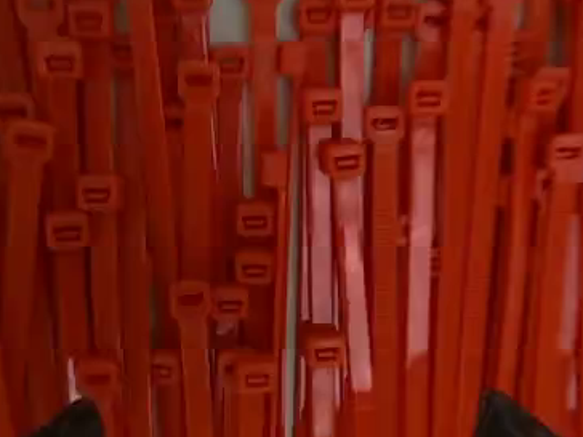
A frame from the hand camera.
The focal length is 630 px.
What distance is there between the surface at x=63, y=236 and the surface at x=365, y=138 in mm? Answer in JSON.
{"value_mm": 74}
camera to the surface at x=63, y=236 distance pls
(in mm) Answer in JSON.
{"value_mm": 140}
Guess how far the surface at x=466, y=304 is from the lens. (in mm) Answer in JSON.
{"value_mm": 160}
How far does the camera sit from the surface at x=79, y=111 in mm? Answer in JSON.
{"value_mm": 139}
